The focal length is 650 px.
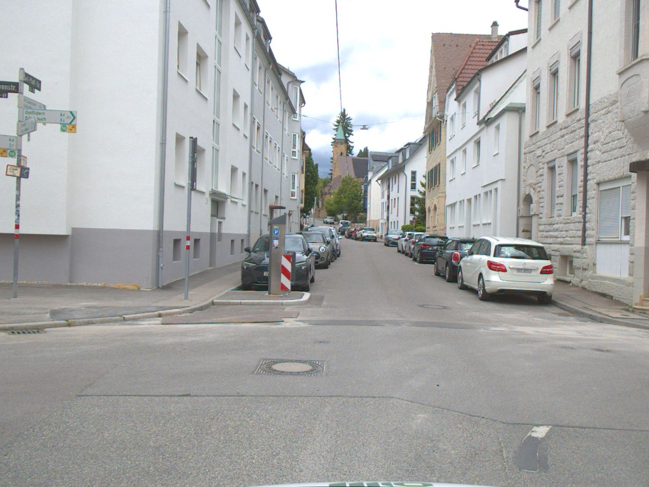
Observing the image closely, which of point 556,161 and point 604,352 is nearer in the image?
point 604,352

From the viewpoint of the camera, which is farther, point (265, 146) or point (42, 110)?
point (265, 146)

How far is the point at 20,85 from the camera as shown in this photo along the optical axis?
15.0 meters

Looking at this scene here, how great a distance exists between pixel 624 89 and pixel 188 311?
36.4 ft

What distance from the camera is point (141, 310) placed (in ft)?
39.0

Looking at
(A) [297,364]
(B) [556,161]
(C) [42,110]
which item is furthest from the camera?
(B) [556,161]

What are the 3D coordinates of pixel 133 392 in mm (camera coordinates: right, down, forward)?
(-1761, 1310, 6116)

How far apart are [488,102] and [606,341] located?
2586 centimetres

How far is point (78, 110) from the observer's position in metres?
15.6

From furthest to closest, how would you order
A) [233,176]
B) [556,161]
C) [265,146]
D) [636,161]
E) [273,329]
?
[265,146]
[233,176]
[556,161]
[636,161]
[273,329]

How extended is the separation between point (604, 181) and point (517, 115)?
1214 centimetres

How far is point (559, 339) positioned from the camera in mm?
10318

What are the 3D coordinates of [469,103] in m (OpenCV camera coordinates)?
(8.51, -7.79, 38.00)

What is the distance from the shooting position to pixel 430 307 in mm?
13962

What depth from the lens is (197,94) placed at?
19.1 metres

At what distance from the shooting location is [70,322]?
10492 mm

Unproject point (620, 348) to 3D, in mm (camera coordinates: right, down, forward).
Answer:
(4460, 1513, 9724)

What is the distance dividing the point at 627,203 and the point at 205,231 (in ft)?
40.0

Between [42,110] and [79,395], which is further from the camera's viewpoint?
[42,110]

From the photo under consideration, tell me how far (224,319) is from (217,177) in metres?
13.4

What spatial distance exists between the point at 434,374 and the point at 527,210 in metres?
19.6

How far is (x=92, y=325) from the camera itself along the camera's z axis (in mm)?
10598

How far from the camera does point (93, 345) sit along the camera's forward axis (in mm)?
8526
